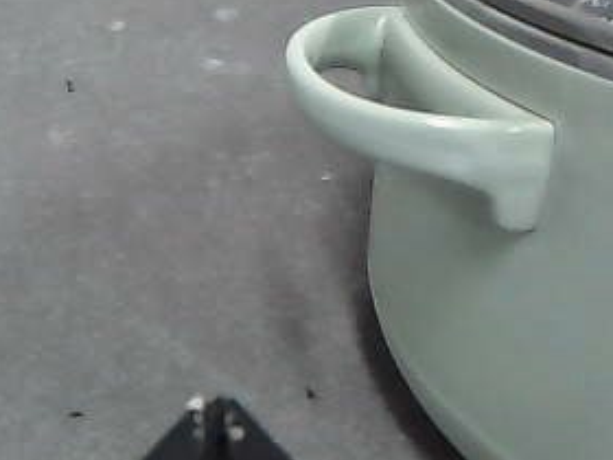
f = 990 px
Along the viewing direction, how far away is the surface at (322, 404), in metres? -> Its depth is about 0.309 metres.
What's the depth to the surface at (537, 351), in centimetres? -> 22.3 centimetres.
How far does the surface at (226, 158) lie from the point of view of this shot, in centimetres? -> Roughly 43.7 centimetres.
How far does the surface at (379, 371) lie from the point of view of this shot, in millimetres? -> It's about 322 millimetres away.
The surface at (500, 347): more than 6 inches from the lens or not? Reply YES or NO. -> YES
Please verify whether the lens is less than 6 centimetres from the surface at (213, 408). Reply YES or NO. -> NO
